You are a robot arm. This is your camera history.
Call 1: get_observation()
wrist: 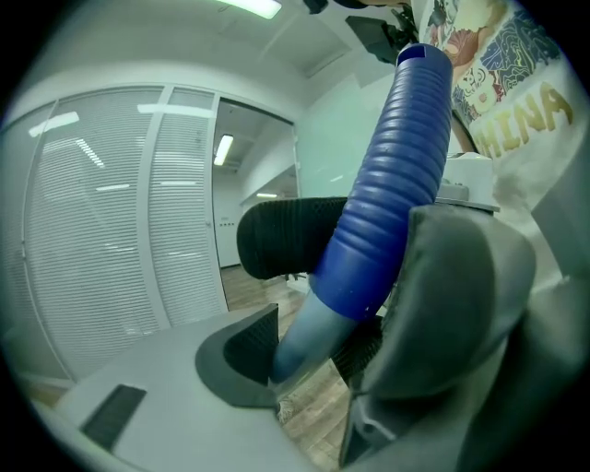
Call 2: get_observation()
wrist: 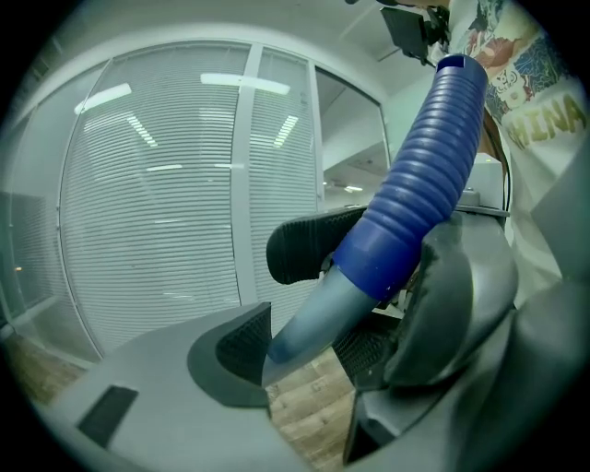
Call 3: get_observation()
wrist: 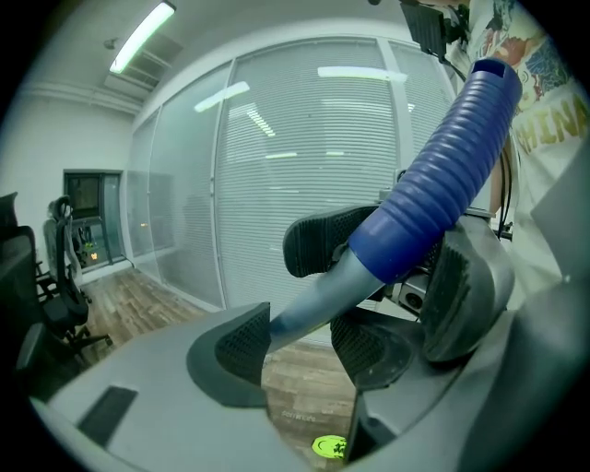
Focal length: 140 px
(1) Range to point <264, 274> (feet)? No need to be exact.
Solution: The range from the camera to point <264, 274> is 3 feet.
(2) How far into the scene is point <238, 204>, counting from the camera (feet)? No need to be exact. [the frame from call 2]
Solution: The depth at point <238, 204> is 2 feet.
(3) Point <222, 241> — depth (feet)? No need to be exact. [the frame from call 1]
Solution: From where the picture was taken, point <222, 241> is about 14 feet away.
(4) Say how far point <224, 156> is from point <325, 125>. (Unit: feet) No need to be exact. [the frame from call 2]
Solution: Point <325, 125> lies at a distance from point <224, 156> of about 11 feet.
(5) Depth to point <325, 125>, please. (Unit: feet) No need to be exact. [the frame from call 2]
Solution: Point <325, 125> is at a depth of 9 feet.
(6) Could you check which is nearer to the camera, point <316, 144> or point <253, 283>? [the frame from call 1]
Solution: Of point <316, 144> and point <253, 283>, the shallower in depth is point <316, 144>.
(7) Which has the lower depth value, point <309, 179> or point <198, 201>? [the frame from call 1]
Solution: Of point <309, 179> and point <198, 201>, the one in front from the camera's view is point <198, 201>.
